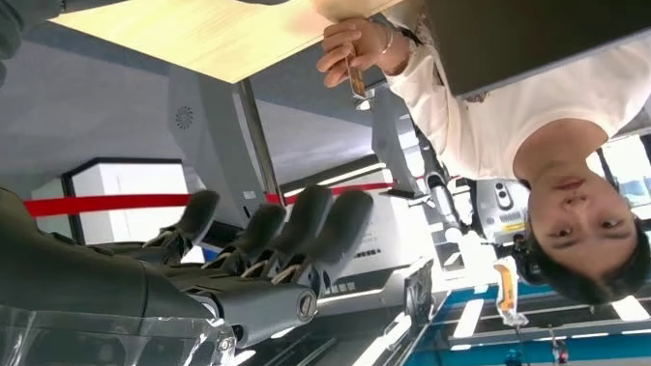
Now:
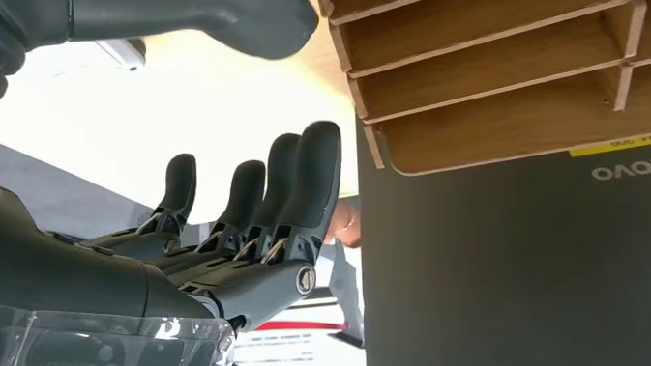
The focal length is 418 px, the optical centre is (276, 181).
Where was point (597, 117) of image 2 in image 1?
out of view
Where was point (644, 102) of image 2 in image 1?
out of view
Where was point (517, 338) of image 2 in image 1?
[604, 8]
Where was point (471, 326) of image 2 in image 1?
[551, 16]
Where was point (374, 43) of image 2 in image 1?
out of view
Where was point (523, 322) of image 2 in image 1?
out of view
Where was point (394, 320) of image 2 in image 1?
[468, 39]
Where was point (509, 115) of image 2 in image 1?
out of view
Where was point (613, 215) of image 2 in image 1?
out of view
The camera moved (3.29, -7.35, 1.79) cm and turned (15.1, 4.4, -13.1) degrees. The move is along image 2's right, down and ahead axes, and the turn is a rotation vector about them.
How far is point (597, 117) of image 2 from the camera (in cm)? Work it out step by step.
Same point in image 1: out of view, so can't triangulate
Depth: about 17.7 cm
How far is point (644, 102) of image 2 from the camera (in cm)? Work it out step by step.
Same point in image 1: out of view, so can't triangulate
Depth: about 17.3 cm
